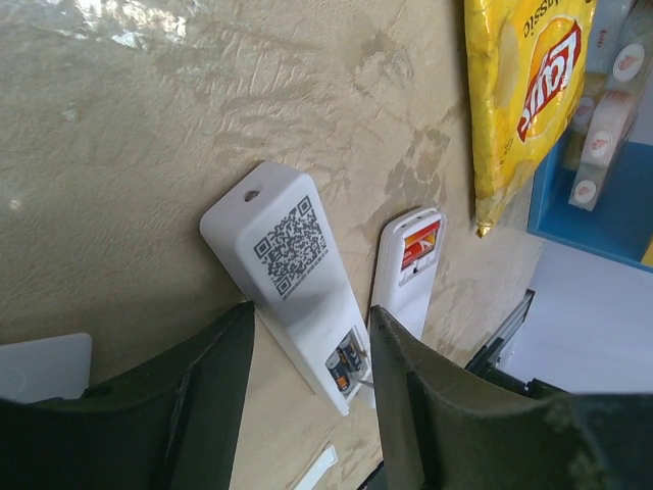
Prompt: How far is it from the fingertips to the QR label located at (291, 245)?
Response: approx 32 millimetres

